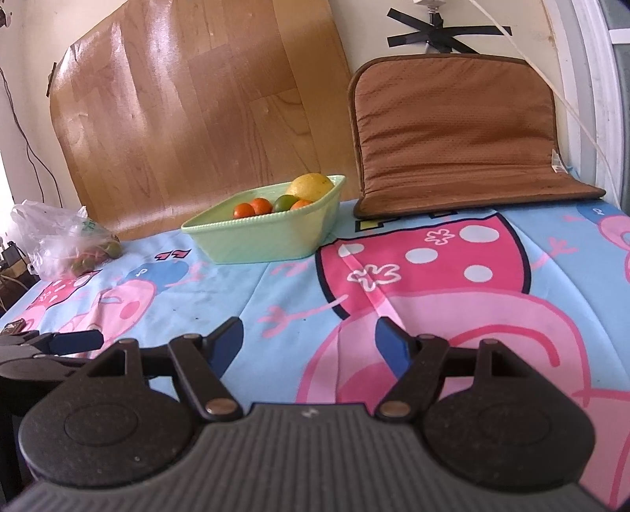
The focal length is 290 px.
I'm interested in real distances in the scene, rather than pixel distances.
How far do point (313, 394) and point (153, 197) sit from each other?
0.601 metres

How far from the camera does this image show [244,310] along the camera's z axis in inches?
9.03

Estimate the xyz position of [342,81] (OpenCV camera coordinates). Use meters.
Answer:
(0.057, -0.274, 0.412)

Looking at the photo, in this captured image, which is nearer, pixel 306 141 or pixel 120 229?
pixel 306 141

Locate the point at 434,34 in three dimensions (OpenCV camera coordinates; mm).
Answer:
(204, -350, 340)

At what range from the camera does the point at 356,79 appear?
0.405m

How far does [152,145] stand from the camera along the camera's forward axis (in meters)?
0.524

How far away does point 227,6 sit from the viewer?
0.361m

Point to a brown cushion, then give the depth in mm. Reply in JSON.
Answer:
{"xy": [465, 138], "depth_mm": 398}

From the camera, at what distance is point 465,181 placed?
377 mm

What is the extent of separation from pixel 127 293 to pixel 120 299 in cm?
1.3

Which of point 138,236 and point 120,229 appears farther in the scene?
point 120,229

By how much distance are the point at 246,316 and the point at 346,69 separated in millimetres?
398

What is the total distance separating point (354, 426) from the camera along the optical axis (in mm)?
49

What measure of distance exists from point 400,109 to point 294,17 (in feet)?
0.746

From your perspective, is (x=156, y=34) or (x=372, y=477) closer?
(x=372, y=477)

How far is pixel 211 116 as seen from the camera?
0.471 meters

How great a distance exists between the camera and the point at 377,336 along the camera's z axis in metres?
0.128
